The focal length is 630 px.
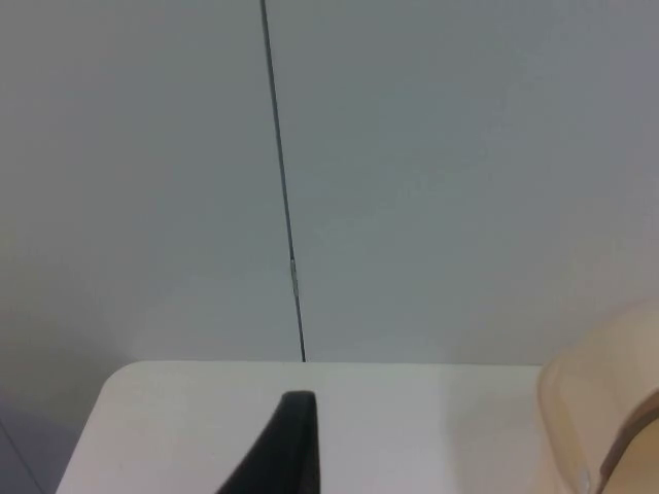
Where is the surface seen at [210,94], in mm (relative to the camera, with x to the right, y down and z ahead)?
(-97, -130, 501)

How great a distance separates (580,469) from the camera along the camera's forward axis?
0.412m

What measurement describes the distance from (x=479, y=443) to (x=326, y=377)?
0.173 m

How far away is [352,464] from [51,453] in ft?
1.525

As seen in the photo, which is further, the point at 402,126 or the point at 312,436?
the point at 402,126

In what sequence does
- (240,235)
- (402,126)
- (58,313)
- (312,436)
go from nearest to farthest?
(312,436), (402,126), (240,235), (58,313)

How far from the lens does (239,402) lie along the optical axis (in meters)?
0.664

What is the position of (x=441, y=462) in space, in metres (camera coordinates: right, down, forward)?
(0.101, 0.192, 0.597)

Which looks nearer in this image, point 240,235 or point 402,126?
point 402,126

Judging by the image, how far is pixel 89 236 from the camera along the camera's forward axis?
602mm

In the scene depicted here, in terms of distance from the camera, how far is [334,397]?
0.664 m

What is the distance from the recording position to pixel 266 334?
26.76 inches

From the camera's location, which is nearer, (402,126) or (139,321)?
(402,126)

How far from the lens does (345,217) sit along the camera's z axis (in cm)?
57.2

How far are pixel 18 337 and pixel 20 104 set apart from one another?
0.965 feet

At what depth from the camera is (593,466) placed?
0.398m

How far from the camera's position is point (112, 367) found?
2.379 ft

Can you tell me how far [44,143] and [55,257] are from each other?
0.427ft

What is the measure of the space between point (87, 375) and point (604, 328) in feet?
1.845

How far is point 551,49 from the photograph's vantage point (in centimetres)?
46.5

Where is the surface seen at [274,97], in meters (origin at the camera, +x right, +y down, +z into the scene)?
(-0.046, -0.127, 0.498)

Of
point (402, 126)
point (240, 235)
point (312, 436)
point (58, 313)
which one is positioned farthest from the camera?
point (58, 313)

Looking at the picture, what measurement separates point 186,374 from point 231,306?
0.107 meters
